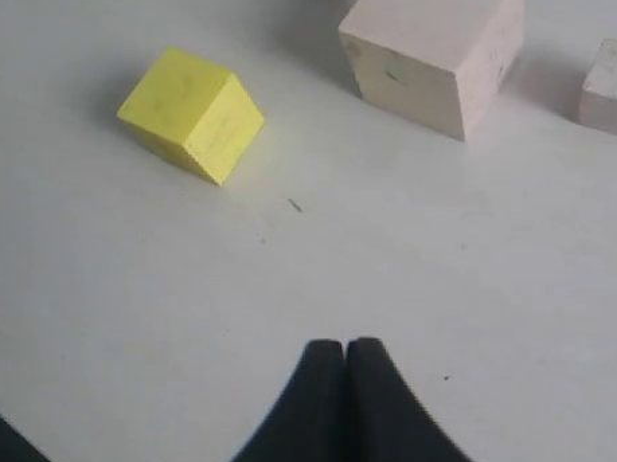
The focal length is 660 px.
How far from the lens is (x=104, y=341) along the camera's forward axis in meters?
0.451

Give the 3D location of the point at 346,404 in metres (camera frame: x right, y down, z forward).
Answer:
(0.006, 0.025, 0.098)

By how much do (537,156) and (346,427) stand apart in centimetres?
34.9

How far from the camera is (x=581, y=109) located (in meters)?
0.396

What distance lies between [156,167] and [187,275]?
0.095 metres

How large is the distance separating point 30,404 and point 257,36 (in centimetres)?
30.9

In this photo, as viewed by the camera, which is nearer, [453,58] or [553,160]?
[453,58]

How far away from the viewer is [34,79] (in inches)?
22.55

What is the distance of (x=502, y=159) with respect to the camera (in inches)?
16.45

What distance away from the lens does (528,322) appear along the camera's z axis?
374mm

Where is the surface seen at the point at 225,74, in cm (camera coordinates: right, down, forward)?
(-5.4, -10.2, 43.2)

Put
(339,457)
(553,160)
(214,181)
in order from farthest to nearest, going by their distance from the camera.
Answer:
(214,181) > (553,160) > (339,457)

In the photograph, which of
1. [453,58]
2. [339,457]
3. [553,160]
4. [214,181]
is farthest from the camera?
[214,181]

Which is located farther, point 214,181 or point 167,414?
point 214,181

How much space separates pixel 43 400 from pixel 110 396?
1.92 inches

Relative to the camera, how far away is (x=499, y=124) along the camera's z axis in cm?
42.8

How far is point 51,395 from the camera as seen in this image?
17.59 inches

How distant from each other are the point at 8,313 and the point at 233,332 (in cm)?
17.3

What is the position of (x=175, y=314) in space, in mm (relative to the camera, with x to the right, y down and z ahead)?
(-87, 55, 443)

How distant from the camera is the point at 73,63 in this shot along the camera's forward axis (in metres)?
0.567

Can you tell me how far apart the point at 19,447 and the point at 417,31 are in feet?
1.295

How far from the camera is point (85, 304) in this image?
18.39 inches

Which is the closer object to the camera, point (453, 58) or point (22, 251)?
point (453, 58)
